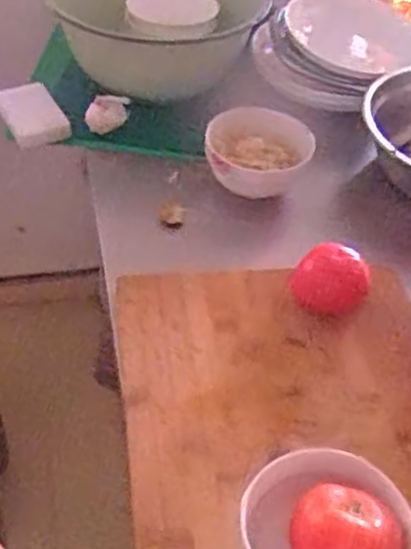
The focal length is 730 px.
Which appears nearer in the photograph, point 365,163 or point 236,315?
point 236,315

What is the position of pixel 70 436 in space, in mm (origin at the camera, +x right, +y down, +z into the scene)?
(-284, 341, 1518)

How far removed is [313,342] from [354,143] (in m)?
0.36

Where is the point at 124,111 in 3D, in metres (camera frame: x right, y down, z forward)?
(-0.095, -0.190, 0.870)

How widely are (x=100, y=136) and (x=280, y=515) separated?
535 mm

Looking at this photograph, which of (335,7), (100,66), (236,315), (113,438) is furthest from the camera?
(113,438)

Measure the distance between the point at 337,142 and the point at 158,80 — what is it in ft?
0.77

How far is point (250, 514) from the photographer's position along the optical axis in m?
0.48

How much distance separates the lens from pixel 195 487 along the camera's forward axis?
532 mm

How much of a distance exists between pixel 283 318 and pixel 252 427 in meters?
0.12

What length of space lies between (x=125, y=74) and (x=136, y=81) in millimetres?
15

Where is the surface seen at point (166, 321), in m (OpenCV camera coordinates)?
(-0.035, 0.043, 0.657)

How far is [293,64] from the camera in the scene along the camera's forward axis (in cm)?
93.3

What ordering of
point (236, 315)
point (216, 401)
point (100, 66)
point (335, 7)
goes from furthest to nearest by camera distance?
point (335, 7) > point (100, 66) > point (236, 315) > point (216, 401)

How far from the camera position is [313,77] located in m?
0.92

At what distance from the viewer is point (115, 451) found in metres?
1.50

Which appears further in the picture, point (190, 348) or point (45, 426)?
point (45, 426)

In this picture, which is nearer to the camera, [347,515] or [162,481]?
[347,515]

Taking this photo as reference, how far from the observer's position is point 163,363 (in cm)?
62.7

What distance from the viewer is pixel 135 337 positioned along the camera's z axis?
2.112ft

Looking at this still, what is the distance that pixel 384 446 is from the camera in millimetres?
574

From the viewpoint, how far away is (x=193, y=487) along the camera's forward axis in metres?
0.53

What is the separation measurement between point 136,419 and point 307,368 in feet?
0.51
